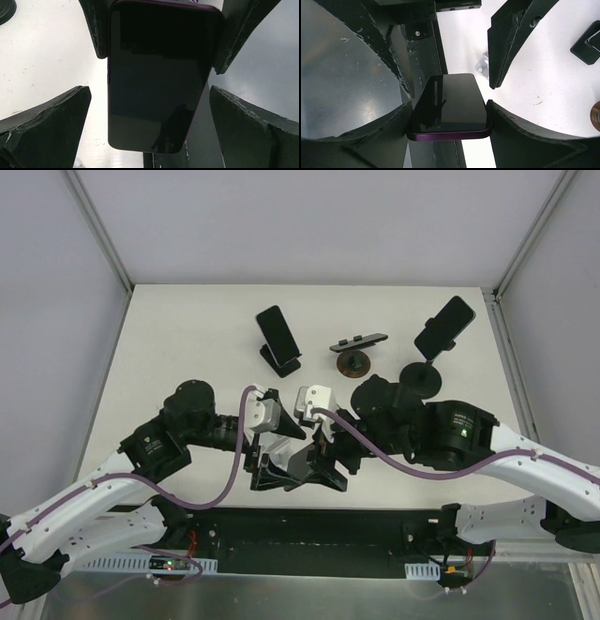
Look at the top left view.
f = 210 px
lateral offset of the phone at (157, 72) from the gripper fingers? Approximately 7 mm to the right.
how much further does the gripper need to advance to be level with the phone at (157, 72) Looks like 8 mm.
